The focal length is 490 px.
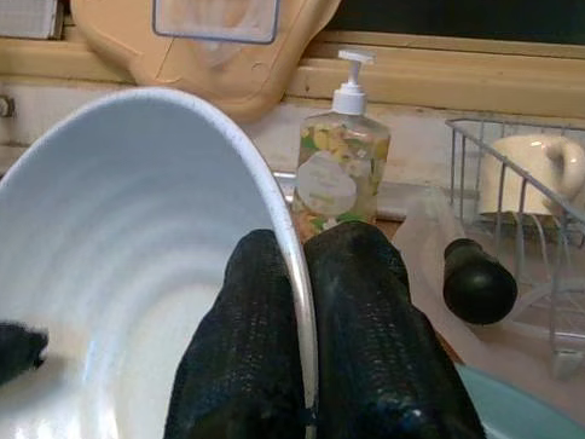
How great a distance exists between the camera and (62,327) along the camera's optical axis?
18.3 cm

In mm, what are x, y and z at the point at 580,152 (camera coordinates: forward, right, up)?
(426, 243, 57)

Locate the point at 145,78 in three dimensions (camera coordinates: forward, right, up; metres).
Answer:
(0.556, -0.173, 0.166)

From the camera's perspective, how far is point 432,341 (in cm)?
6.5

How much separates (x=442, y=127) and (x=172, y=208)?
45.7 centimetres

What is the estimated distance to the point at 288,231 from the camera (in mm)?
81

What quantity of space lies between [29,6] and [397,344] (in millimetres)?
686

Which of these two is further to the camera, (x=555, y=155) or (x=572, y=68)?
(x=572, y=68)

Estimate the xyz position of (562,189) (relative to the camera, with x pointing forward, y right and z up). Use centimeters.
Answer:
(42.7, 22.8, 2.6)

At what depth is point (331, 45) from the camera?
1.904 ft

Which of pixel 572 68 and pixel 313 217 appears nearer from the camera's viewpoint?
pixel 313 217

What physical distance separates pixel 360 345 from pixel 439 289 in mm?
349

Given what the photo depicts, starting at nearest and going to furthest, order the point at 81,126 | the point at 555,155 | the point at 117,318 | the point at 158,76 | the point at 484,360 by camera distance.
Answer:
1. the point at 81,126
2. the point at 117,318
3. the point at 484,360
4. the point at 555,155
5. the point at 158,76

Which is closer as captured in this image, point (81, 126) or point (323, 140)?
point (81, 126)

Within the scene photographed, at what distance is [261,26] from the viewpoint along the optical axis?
49.2 cm

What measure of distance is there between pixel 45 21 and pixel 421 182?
1.656ft

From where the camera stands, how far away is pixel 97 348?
0.589ft

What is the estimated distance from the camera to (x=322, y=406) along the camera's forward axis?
6.5 cm

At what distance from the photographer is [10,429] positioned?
0.171 meters

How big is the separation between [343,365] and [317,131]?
40.2 cm

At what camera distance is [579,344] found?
0.340 m

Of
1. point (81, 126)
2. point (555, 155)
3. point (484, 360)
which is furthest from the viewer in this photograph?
point (555, 155)

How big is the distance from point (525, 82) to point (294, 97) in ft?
0.843
